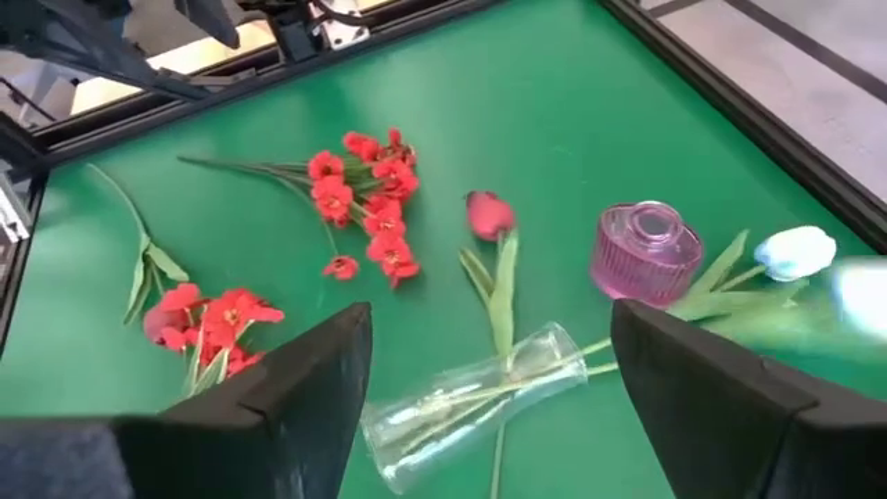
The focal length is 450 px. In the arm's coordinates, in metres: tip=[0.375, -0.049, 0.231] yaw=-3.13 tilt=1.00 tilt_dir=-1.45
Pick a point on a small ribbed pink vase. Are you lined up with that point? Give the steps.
Small ribbed pink vase: pixel (647, 247)
Spot straight below the gripper: (520, 483)
Gap right in the picture ≈ 0.097 m
Gap up in the picture ≈ 0.124 m
Picture right, in the arm's axes = (cos(yaw), sin(yaw)) = (cos(-3.13), sin(-3.13)) = (-1.000, -0.012)
Picture up, in the arm's axes = (-sin(yaw), cos(yaw)) = (0.012, -1.000)
Move = gap right * picture right + gap up * picture up = 0.097 * (-1.000, -0.012) + 0.124 * (0.012, -1.000) = (-0.096, -0.125) m
Goal = tip + move = (0.375, -0.049) + (-0.096, -0.125) = (0.279, -0.174) m
Distance to move = sqrt((-0.096)^2 + (-0.125)^2) = 0.158 m
Lined up (within 0.02 m)? 0.158 >= 0.02, so no
